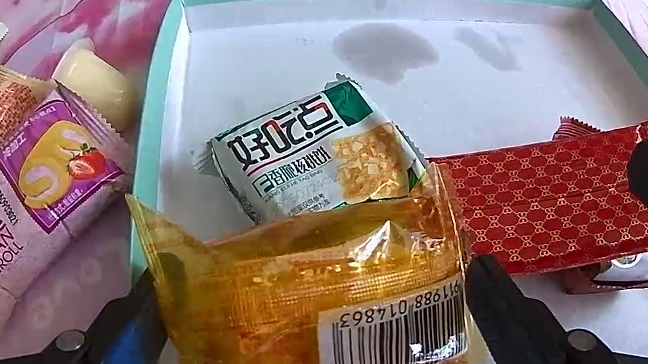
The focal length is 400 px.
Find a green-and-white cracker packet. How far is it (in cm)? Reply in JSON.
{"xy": [318, 159], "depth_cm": 14.1}
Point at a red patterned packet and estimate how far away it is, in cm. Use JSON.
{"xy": [548, 205], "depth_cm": 13.5}
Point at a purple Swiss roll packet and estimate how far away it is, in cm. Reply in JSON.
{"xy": [23, 205], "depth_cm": 11.8}
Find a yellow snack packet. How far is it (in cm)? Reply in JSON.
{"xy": [312, 290], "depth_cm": 9.3}
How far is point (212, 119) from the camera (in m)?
0.18
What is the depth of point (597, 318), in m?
0.14
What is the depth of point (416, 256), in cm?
10.1
